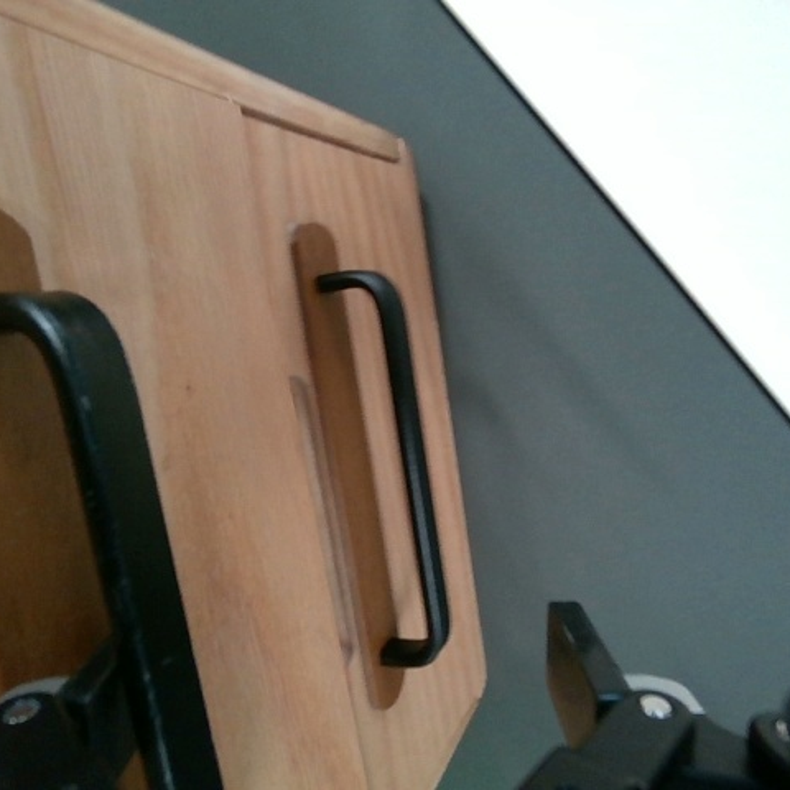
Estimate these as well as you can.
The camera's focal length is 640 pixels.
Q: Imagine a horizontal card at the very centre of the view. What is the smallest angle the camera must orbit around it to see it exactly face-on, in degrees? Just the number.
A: 29
